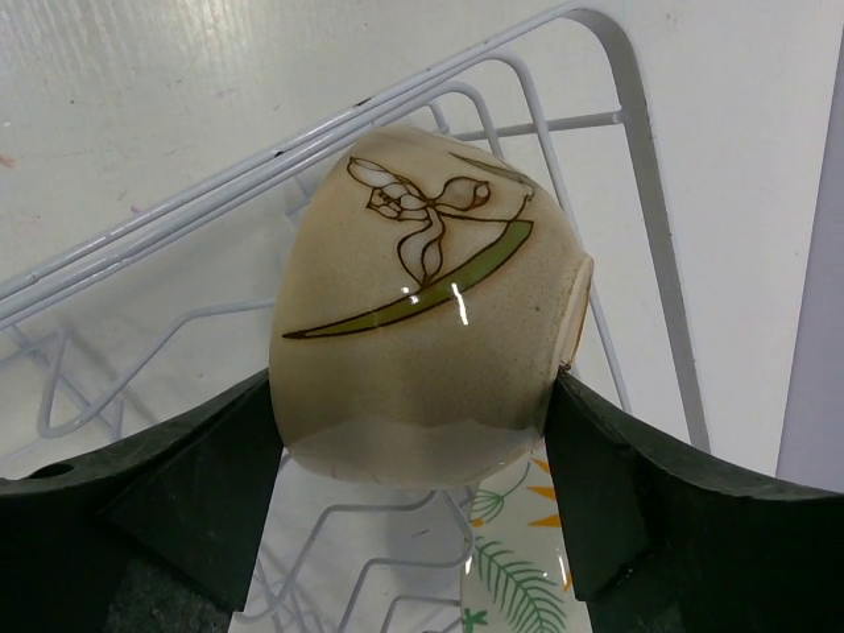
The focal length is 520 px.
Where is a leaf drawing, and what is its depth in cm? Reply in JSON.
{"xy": [529, 600], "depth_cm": 19.7}
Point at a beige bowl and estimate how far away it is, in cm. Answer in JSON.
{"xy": [435, 296], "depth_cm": 12.1}
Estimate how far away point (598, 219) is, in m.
0.29
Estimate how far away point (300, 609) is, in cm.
28.4
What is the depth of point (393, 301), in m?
0.12
